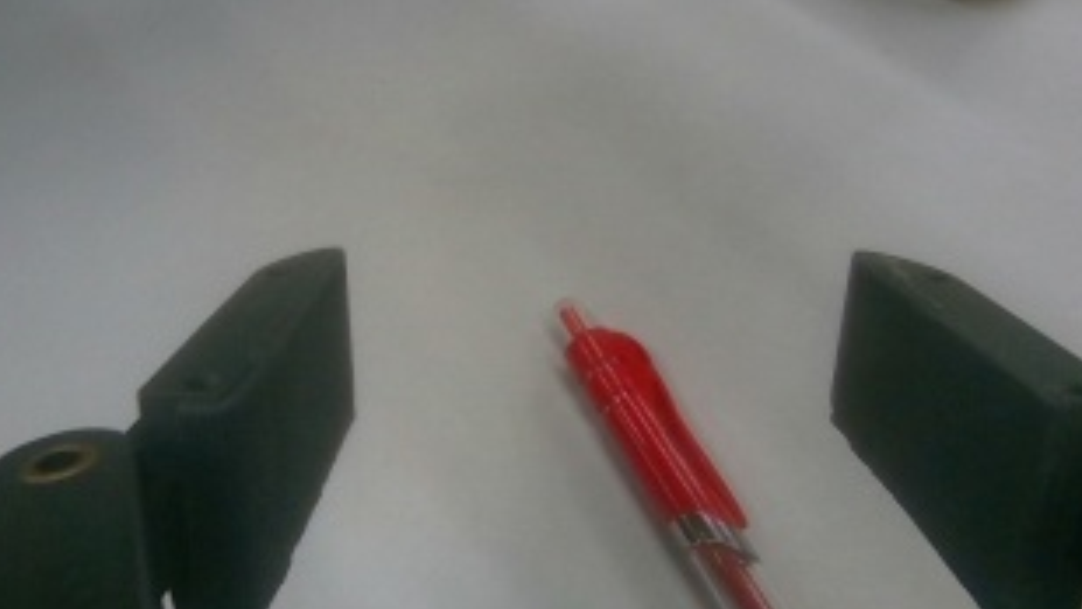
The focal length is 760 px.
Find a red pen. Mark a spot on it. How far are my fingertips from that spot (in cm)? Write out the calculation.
Where the fingertips would meet: pixel (584, 289), depth ~ 11.2 cm
Red pen: pixel (688, 491), depth ~ 14.6 cm
Ahead = object depth - fingertip depth = 14.6 - 11.2 = 3.4 cm
Right of the fingertips ~ 2.3 cm
Down from the fingertips ~ 4.1 cm
Distance = sqrt(ahead**2 + right**2 + down**2) = sqrt(3.4**2 + 2.3**2 + 4.1**2) = 5.8 cm
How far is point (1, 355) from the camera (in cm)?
18.2
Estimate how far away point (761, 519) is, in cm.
15.1
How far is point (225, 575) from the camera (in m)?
0.07
